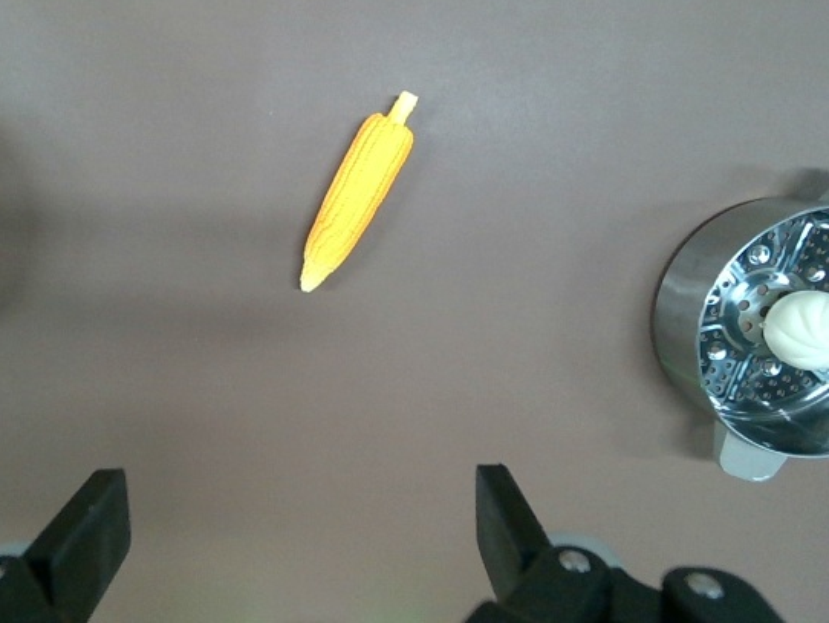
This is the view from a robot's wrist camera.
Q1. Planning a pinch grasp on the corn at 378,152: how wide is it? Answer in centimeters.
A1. Probably around 4.9 centimeters.

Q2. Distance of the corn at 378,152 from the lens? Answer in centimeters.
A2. About 53.6 centimeters from the camera.

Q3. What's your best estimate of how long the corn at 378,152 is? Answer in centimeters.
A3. 21.0 centimeters or so.

